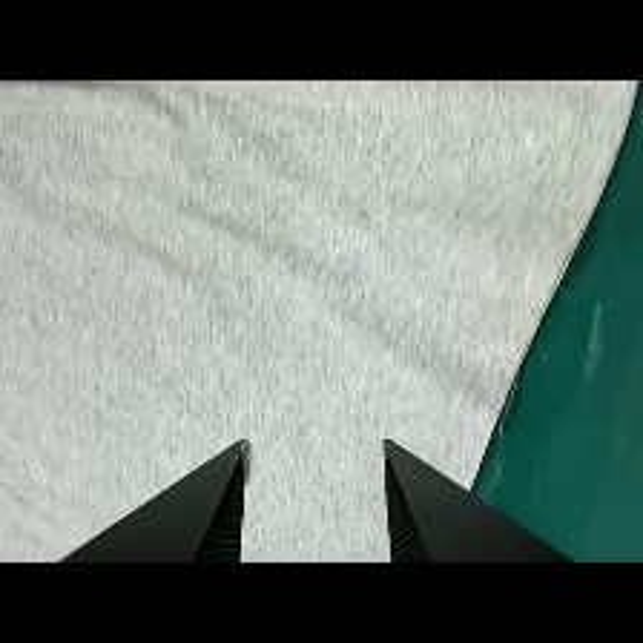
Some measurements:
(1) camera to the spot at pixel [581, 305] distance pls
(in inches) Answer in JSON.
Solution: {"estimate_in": 10.9}
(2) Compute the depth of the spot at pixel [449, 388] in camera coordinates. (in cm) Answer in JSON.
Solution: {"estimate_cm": 30.1}
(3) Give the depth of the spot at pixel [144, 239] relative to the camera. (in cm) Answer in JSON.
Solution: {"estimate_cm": 33.5}
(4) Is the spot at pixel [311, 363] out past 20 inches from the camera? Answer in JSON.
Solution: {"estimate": false}
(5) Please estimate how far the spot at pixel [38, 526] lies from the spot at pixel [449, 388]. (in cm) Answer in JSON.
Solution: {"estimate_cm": 25.8}
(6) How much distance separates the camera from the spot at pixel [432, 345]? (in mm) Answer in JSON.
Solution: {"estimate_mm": 300}
